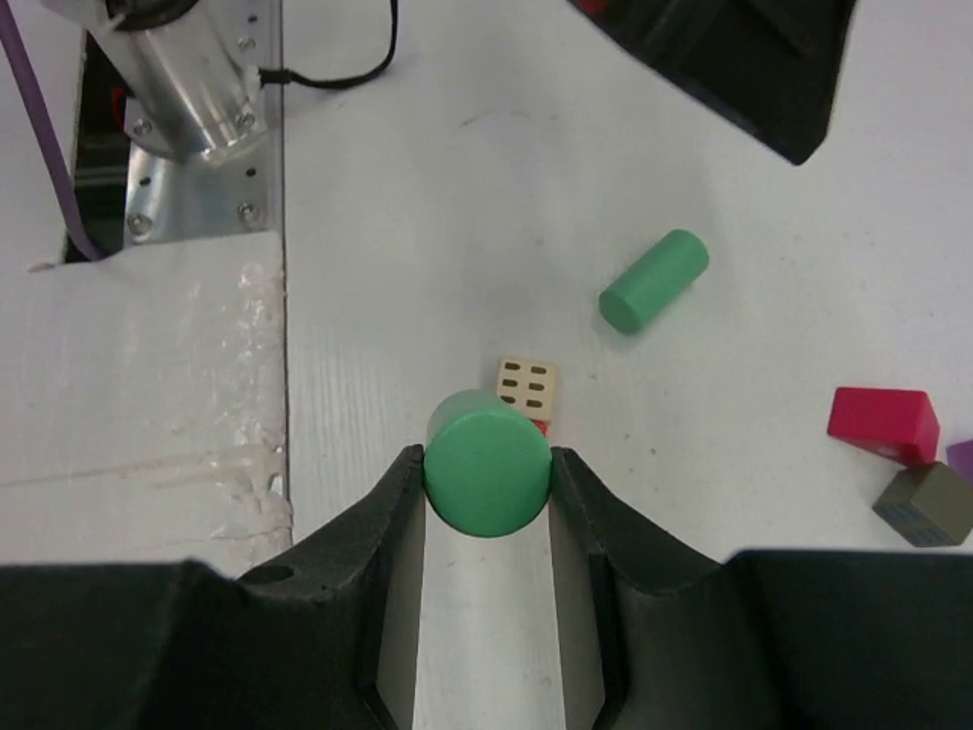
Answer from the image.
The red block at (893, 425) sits 11.6 in from the camera.
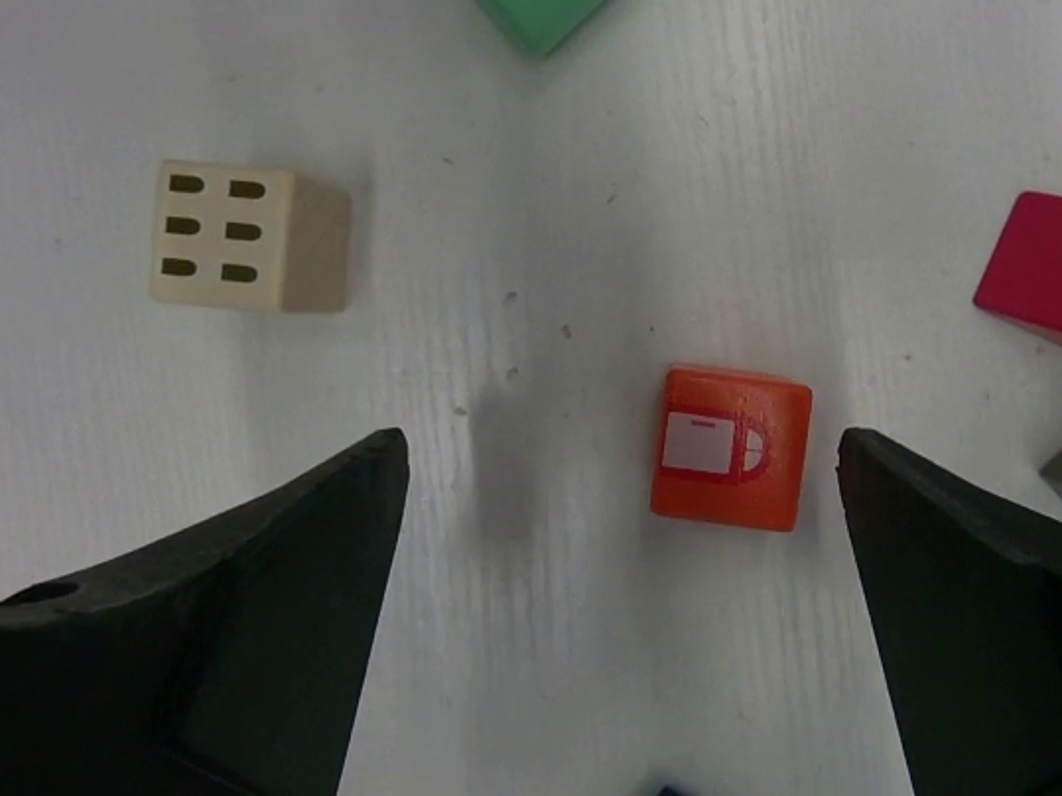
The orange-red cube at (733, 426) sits 6.0 in from the camera.
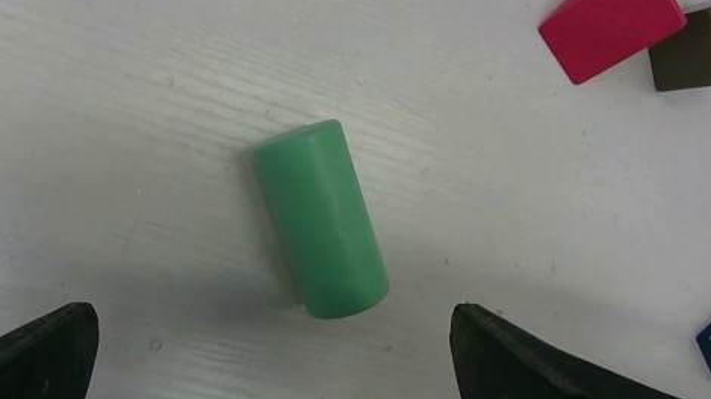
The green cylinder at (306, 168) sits 6.8 in from the camera.
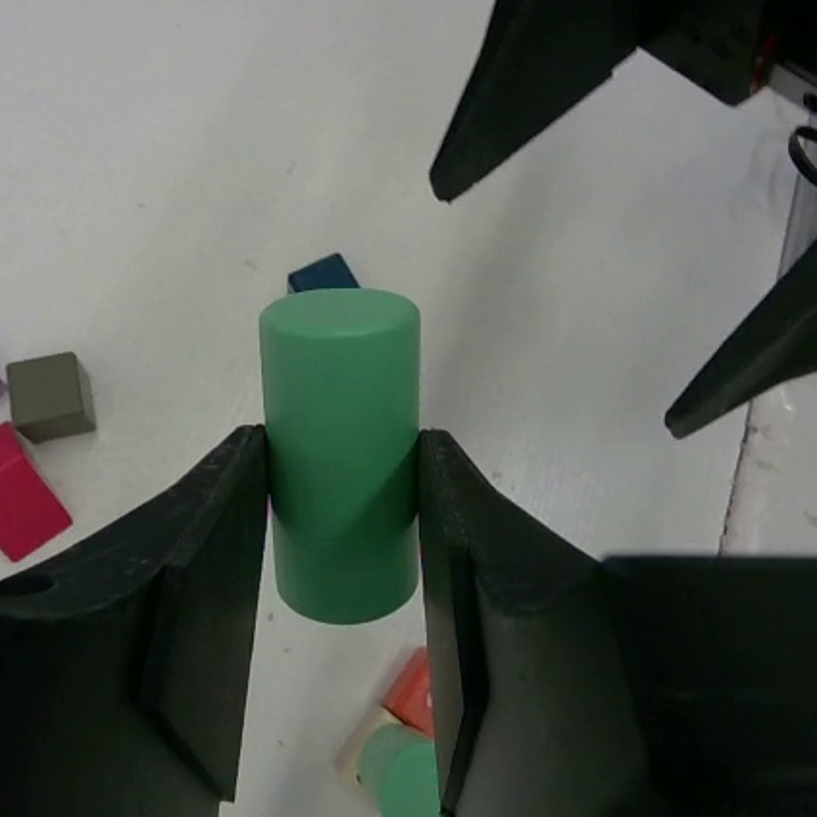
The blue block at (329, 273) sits 14.5 in from the camera.
